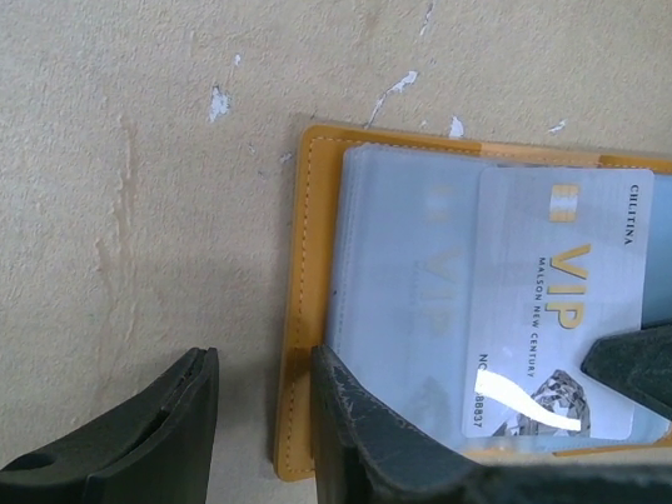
| the card at (561, 234) span | 8.4 centimeters. |
| the card at (561, 234) depth (from camera) | 16.2 centimeters. |
